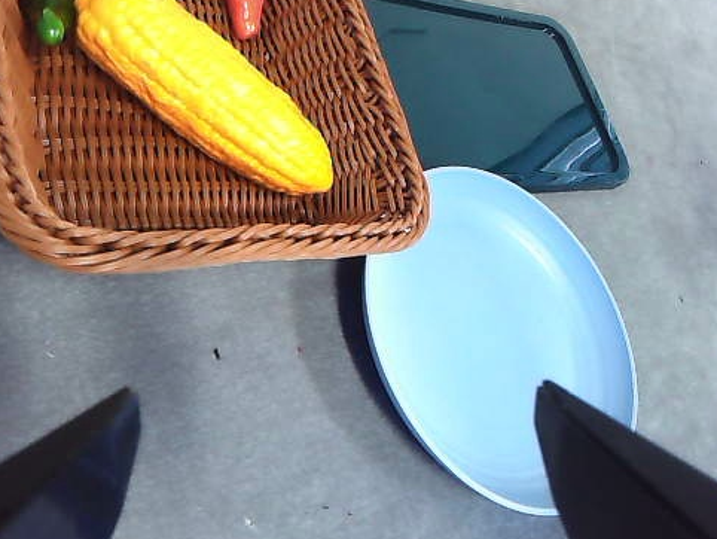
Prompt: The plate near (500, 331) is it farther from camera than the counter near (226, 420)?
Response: yes

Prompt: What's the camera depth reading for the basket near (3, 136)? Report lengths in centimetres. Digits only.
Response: 22.7

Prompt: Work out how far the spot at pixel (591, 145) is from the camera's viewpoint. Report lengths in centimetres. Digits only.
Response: 55.8

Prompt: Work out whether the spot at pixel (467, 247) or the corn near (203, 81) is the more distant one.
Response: spot at pixel (467, 247)

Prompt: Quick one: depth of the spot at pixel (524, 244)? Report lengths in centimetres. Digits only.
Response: 45.8

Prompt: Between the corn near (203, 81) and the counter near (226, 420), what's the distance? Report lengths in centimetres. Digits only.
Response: 15.2

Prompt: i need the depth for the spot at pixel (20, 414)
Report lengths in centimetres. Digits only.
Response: 25.8

